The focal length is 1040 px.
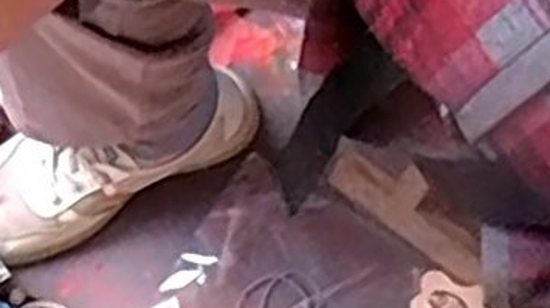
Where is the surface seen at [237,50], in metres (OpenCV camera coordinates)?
(-0.031, -0.085, 0.855)

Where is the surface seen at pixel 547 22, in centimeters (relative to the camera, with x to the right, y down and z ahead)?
(7.0, -3.4, 26.9)

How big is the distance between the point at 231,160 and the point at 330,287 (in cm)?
12.9

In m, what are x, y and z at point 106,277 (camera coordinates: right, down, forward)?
(-0.132, 0.097, 0.805)

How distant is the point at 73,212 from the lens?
2.507 ft

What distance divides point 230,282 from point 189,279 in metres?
0.031

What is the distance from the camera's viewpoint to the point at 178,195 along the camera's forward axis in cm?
82.9

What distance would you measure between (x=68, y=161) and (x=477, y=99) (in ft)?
1.665

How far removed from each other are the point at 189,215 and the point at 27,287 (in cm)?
13.7

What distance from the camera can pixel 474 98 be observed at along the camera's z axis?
0.961 ft

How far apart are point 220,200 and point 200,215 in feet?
0.067

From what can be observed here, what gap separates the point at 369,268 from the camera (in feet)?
2.672

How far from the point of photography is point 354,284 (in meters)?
0.811

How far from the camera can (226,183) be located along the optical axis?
82.8cm

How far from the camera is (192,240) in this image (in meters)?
0.818

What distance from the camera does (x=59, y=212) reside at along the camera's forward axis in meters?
0.760

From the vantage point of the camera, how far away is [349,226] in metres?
0.824
